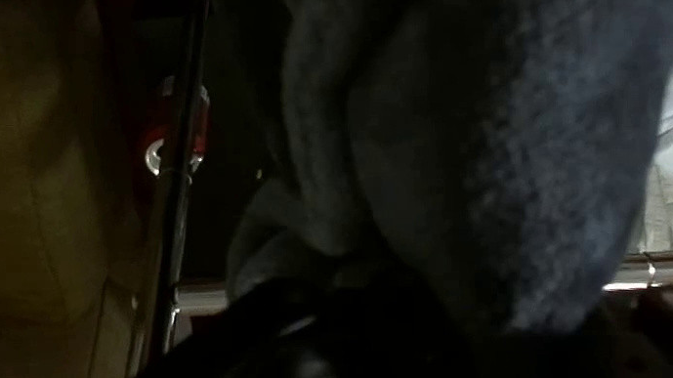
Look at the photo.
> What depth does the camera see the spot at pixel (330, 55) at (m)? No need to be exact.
About 0.11 metres from the camera.
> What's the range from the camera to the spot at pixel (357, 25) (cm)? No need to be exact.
About 11 centimetres.
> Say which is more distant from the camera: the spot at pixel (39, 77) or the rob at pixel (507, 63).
The spot at pixel (39, 77) is deeper.
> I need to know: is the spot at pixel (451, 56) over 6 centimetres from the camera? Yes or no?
Yes.
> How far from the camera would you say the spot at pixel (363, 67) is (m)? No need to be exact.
The camera is 0.11 metres from the spot at pixel (363, 67).
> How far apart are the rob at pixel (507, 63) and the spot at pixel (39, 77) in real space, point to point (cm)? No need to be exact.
That's roughly 82 centimetres.
